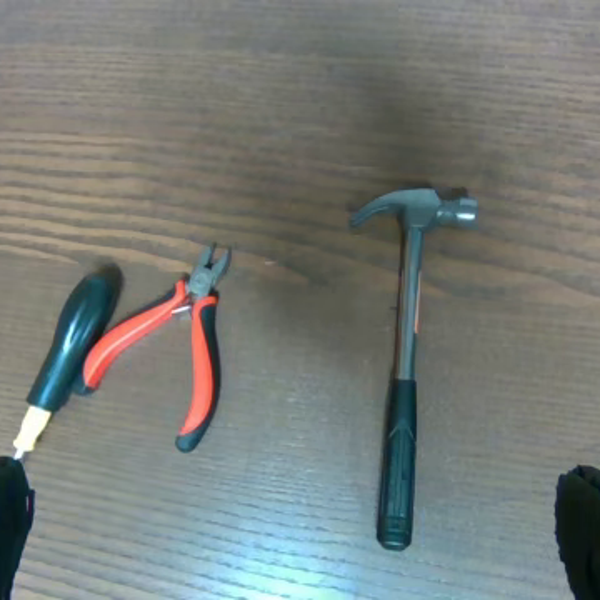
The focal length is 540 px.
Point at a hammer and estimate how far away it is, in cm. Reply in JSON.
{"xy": [422, 210], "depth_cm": 29.0}
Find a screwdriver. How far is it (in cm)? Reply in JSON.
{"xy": [85, 315], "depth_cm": 28.7}
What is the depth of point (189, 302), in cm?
29.8
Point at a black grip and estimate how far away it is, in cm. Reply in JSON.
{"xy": [400, 427], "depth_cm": 27.0}
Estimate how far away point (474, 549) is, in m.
0.27
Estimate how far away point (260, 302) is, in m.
0.30
